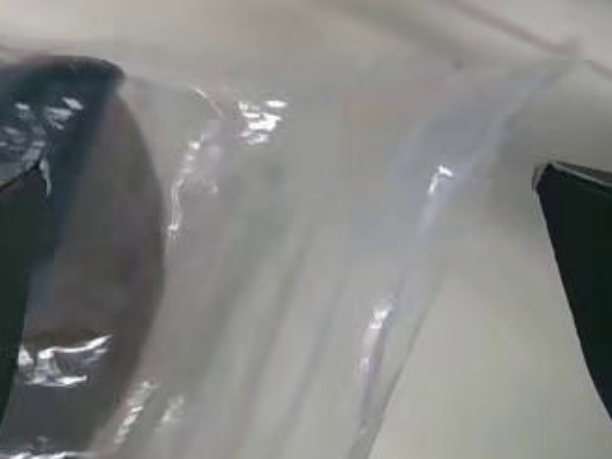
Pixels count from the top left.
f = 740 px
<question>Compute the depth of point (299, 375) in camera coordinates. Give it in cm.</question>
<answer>~27.1 cm.</answer>
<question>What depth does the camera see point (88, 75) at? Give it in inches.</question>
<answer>~11.8 in.</answer>
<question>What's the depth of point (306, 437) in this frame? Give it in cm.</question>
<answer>~25.8 cm.</answer>
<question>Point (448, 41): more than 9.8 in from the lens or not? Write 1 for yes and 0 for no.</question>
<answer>1</answer>
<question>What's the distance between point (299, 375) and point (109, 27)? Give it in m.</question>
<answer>~0.207 m.</answer>
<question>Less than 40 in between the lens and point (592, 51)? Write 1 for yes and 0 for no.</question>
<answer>1</answer>
